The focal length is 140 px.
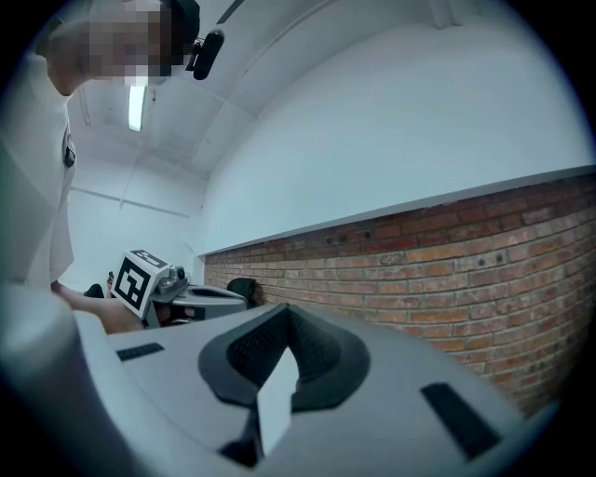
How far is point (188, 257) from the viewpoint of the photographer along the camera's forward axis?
189.9 cm

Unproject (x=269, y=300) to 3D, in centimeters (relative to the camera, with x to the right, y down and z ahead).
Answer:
(-18.2, 42.9, 89.6)

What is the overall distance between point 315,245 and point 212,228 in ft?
4.432

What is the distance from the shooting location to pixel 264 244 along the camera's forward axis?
103.3 centimetres

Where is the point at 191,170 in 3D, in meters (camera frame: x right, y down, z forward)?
(-1.910, -1.218, 2.069)

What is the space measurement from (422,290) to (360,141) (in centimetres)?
64.1

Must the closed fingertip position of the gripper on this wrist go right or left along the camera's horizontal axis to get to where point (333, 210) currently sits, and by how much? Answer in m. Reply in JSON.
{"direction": "right", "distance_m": 0.156}

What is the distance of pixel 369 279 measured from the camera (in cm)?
53.6

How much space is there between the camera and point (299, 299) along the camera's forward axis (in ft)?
2.441

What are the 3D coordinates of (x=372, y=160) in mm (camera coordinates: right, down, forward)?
(290, -294, 465)

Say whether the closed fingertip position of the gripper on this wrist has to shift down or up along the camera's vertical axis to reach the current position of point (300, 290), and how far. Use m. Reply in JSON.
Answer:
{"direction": "down", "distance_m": 0.243}

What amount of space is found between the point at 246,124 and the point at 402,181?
1932 mm

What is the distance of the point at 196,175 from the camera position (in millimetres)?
2139

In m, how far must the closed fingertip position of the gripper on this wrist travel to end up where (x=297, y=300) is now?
0.714

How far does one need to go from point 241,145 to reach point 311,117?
42.83 inches

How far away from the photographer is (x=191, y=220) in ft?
6.615

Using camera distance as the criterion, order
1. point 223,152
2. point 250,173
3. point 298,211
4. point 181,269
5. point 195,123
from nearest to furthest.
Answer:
point 181,269 < point 298,211 < point 250,173 < point 195,123 < point 223,152

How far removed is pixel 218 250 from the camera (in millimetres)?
1320

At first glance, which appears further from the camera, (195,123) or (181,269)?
(195,123)

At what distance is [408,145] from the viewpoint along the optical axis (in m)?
0.375

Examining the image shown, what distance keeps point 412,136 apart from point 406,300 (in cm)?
61.2

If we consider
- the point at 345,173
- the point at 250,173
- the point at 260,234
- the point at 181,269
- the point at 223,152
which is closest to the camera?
the point at 181,269

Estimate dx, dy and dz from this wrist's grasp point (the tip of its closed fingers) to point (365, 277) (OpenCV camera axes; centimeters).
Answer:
(29.8, 11.7, 44.1)

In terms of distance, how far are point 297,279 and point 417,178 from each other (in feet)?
2.369

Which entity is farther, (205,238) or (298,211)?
(205,238)

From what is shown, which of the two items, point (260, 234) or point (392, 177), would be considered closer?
point (392, 177)

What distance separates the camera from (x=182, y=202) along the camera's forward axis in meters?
1.920
